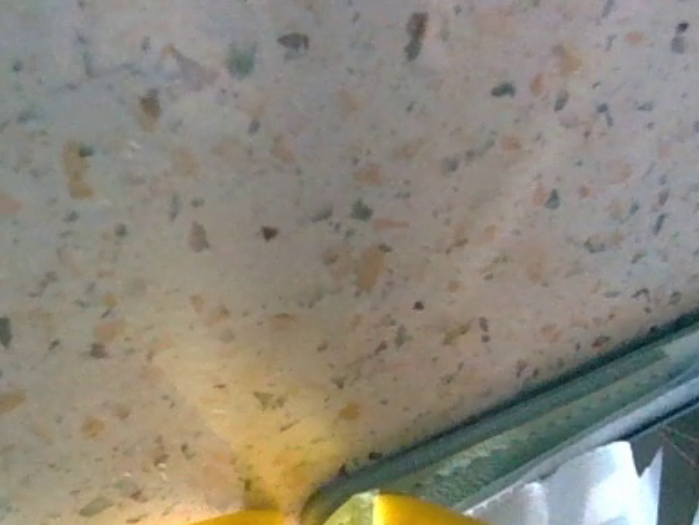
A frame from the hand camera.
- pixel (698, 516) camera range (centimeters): 12.2
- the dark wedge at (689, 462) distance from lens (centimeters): 11.3
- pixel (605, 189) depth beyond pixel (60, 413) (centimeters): 2.0
